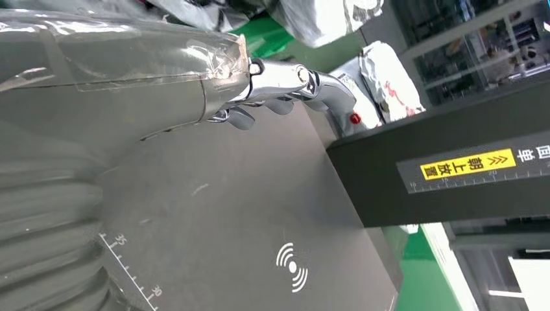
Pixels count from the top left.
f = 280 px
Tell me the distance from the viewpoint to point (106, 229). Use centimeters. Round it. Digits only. 19
